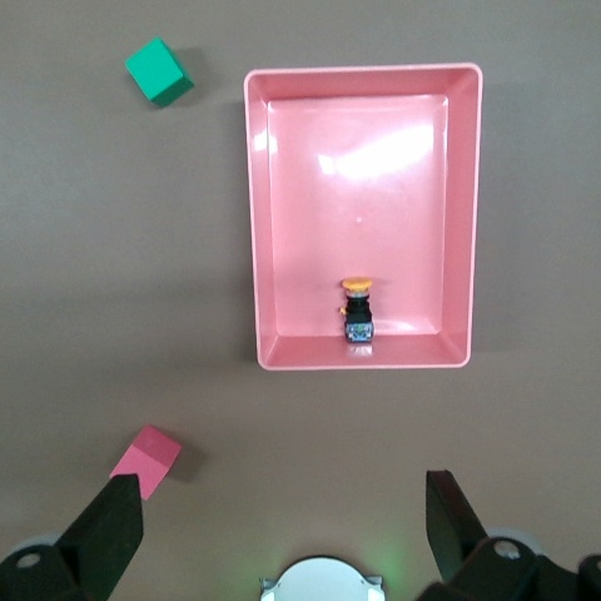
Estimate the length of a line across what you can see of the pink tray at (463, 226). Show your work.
Physical span ≈ 32.4 cm
Edges: (362, 68), (367, 369)
Span in the image = sqrt((367 - 362)^2 + (369 - 68)^2) = 301 px
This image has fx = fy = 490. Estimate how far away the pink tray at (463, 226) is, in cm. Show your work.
Depth = focal length * physical span / span in the image = 490 * 32.4 / 301 = 52.7 cm
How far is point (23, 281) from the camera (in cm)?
64.6
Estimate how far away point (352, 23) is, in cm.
56.4
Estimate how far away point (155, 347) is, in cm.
66.2
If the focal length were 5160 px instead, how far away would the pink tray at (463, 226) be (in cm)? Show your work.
Depth = focal length * physical span / span in the image = 5160 * 32.4 / 301 = 555.4 cm
